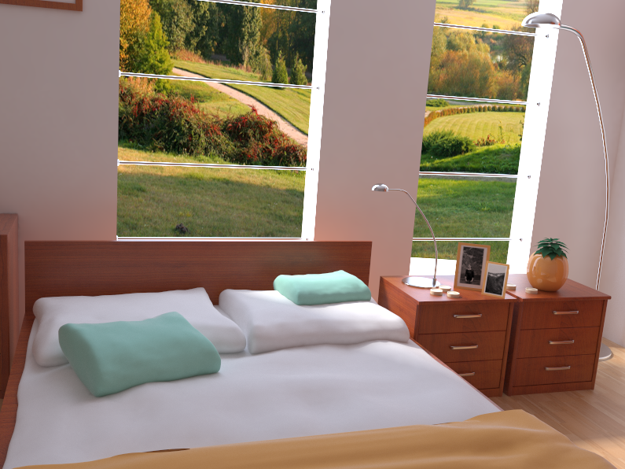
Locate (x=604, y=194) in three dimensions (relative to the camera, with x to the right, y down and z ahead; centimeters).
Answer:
(156, -21, 372)

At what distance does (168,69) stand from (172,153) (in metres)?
0.59

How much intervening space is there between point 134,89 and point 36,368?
3.10m

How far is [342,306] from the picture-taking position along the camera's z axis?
265 centimetres

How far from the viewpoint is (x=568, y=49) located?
3.47 m

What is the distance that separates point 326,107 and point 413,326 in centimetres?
108

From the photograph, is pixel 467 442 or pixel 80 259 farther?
pixel 80 259

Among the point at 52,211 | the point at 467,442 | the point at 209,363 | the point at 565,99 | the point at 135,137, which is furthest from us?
the point at 135,137

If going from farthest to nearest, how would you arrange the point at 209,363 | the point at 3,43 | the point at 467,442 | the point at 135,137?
1. the point at 135,137
2. the point at 3,43
3. the point at 209,363
4. the point at 467,442

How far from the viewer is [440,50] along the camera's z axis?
17.2 feet

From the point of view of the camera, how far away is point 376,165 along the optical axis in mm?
3282

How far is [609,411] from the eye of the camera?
2.85m

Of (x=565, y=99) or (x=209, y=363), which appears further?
(x=565, y=99)

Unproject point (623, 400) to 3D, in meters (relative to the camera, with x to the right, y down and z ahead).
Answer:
(1.32, 0.70, 2.97)

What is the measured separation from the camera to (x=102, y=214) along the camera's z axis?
9.66 ft

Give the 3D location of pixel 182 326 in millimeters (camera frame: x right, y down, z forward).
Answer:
(-414, 292, 2226)

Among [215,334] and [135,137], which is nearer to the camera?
[215,334]

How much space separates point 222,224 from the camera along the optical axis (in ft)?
17.3

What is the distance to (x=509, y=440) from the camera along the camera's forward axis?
5.84ft

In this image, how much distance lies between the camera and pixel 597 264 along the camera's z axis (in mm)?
3803

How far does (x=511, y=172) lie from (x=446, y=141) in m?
0.57

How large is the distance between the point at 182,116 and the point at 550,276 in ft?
9.91

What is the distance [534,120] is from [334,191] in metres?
1.18
